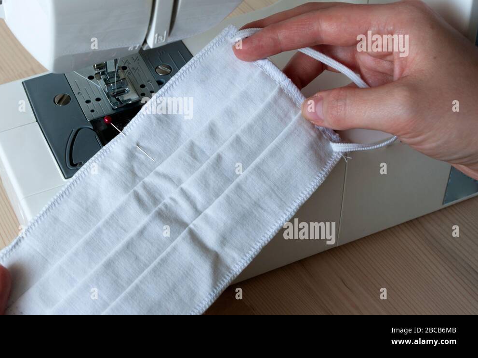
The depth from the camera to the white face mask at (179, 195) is 0.595 meters.
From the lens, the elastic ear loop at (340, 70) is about 0.625 meters away.
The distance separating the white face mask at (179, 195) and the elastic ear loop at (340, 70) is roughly 0.121 meters.
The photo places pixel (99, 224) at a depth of 0.587 meters.
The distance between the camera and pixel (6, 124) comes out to 0.640 meters.
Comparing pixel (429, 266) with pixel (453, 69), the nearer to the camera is pixel (453, 69).
